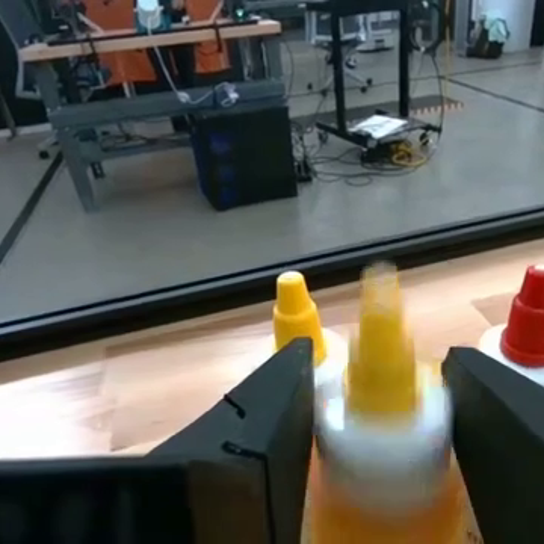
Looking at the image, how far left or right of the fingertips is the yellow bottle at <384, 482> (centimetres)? Something like 0.2 centimetres to the left.
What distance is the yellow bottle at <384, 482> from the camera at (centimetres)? It's 8.4 centimetres away.
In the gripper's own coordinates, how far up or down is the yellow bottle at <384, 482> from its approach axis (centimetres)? 0.6 centimetres down in the wrist view.
